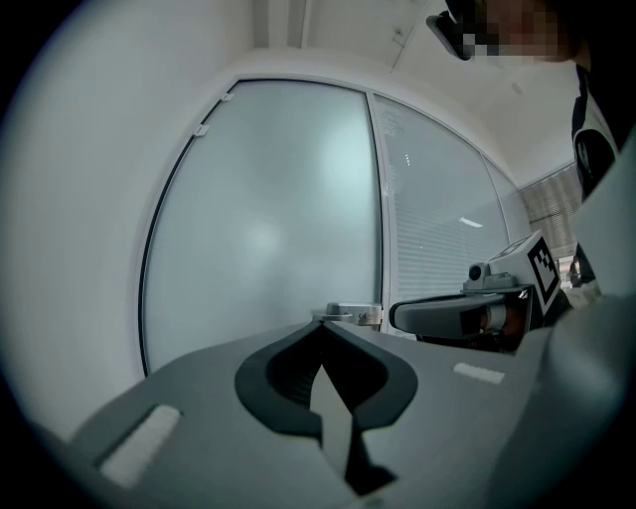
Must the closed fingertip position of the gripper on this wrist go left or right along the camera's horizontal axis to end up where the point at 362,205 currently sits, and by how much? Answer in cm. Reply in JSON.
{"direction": "right", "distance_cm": 14.5}

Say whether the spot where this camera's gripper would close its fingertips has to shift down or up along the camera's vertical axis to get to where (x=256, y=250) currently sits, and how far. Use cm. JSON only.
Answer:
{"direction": "up", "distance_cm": 6.0}

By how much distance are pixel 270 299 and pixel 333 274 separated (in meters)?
0.199

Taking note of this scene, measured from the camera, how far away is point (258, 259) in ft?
1.405

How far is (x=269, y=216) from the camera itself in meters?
0.455

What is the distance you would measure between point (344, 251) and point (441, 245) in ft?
1.400

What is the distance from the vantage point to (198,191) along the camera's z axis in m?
0.435

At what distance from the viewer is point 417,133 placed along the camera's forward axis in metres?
0.628

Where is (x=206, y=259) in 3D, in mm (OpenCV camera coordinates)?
(-351, 24, 406)

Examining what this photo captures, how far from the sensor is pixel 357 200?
50.0cm

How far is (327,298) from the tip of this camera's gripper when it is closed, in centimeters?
33.5

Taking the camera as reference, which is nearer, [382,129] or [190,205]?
[190,205]

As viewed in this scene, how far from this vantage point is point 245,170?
472 mm

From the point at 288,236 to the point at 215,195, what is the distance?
1.004 feet

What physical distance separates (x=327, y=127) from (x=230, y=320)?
83.1cm

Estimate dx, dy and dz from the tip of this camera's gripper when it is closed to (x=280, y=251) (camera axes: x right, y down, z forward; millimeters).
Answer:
(-121, -57, 331)

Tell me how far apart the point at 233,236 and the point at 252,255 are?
9.3 cm

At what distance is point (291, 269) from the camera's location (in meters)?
0.436

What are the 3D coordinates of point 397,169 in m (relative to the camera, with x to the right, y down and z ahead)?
(0.333, -0.348, 0.539)

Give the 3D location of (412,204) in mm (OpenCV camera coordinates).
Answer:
(372, -190, 519)

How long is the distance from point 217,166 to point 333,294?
62.6 centimetres

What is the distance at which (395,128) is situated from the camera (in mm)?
597

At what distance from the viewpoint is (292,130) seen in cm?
52.9
